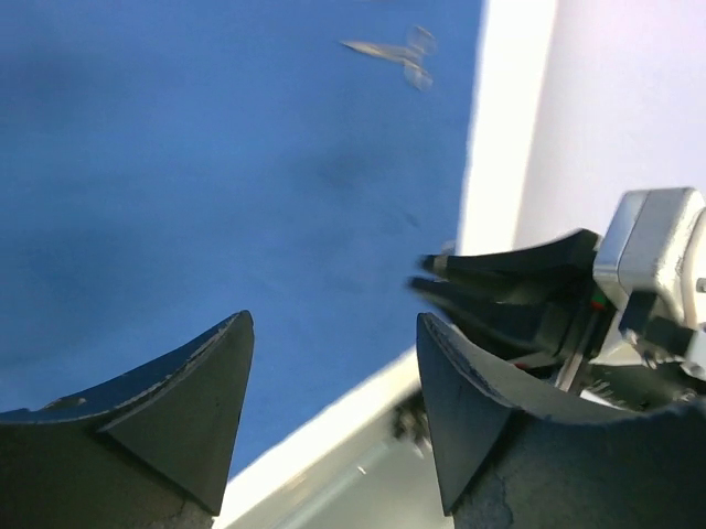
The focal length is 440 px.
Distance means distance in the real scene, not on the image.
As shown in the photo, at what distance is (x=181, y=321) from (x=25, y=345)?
0.098m

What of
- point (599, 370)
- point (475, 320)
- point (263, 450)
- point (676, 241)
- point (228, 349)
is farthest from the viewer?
point (263, 450)

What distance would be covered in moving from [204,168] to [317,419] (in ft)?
1.034

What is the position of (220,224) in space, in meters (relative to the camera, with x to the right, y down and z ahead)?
(-0.099, -0.034, 0.330)

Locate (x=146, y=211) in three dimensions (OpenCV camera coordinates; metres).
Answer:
(-0.135, -0.039, 0.284)

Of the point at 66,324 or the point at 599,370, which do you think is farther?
the point at 66,324

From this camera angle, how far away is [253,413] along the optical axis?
0.410m

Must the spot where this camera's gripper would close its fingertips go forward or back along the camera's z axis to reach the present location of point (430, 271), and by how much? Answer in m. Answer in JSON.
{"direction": "forward", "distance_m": 0.144}

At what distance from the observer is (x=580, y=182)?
0.778 metres

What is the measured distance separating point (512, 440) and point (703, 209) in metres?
0.137

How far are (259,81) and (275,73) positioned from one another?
16 millimetres

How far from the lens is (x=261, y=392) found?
0.412 m

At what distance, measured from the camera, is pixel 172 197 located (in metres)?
0.295

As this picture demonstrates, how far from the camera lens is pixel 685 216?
0.146 m

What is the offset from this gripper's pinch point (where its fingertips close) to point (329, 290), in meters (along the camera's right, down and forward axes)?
(-0.017, 0.004, 0.297)

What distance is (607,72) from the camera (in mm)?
709

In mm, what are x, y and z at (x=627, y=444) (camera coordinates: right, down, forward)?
(27, 17, 41)

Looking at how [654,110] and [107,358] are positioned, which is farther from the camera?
[654,110]

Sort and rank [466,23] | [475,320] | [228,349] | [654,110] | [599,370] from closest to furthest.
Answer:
[228,349], [599,370], [475,320], [466,23], [654,110]

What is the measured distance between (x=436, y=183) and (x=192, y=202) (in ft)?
1.070

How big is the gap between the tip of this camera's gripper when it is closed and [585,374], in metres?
0.124

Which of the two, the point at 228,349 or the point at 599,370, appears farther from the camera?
the point at 599,370

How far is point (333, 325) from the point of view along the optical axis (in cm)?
46.6

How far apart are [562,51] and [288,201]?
0.646 meters

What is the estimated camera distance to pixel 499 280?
254 millimetres

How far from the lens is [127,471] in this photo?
0.066 metres

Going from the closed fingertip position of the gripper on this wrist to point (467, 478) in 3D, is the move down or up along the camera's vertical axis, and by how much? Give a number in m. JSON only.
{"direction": "down", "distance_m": 0.025}
